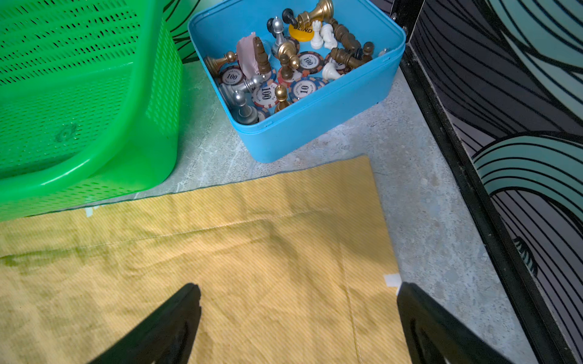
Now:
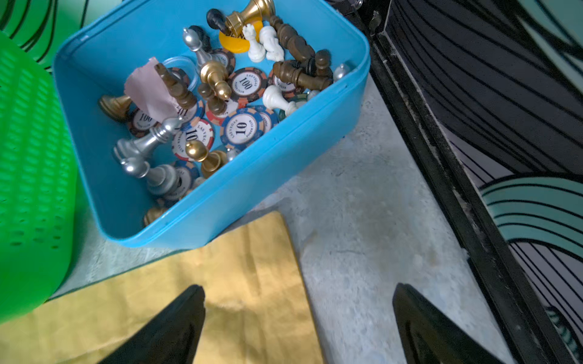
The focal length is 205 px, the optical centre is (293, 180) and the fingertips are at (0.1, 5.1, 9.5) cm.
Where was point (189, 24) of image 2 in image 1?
[270, 17]
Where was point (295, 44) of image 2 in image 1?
[347, 37]
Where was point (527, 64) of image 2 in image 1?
[505, 60]
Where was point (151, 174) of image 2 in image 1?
[245, 107]
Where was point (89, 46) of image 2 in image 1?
[206, 21]
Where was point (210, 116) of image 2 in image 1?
[280, 80]
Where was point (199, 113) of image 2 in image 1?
[272, 77]
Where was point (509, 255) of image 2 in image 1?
[489, 203]
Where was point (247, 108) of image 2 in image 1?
[308, 77]
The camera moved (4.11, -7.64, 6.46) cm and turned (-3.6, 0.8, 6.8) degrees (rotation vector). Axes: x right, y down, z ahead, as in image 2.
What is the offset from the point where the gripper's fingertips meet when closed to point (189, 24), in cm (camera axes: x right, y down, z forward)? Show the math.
In image 1: (270, 17)
Lens distortion: small
Without the rotation = (270, 17) rotated by (3.6, -0.8, -6.8) degrees = (245, -1)
Parallax in x = 245 - 189 = 56 px
Pixels from centre = 245 - 293 = -48 px
Depth = (focal length * move right - pixels from centre * move ahead) / parallax = (205 * 4.11 - (-48) * 6.46) / 56 = (842.55 - (-310.08)) / 56 = 1152.63 / 56 = 20.6 cm
Right of the camera: about -10.6 cm
Down from the camera: about -14.7 cm
Offset = (right, down, depth) - fingertips = (-10.6, -14.7, 20.6) - (0.1, 5.1, 9.5) = (-10.7, -19.8, 11.1) cm
Is that point where the fingertips would close? no
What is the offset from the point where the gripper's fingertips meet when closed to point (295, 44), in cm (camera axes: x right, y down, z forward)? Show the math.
In image 1: (347, 37)
Lens distortion: small
Without the rotation = (347, 37) rotated by (3.6, -0.8, -6.8) degrees = (328, 12)
Parallax in x = 328 - 295 = 33 px
Pixels from centre = 328 - 293 = 35 px
Depth = (focal length * move right - pixels from centre * move ahead) / parallax = (205 * 4.11 - 35 * 6.46) / 33 = (842.55 - 226.1) / 33 = 616.45 / 33 = 18.7 cm
Right of the camera: about 0.2 cm
Down from the camera: about -11.7 cm
Offset = (right, down, depth) - fingertips = (0.2, -11.7, 18.7) - (0.1, 5.1, 9.5) = (0.1, -16.8, 9.2) cm
Is that point where the fingertips would close? no
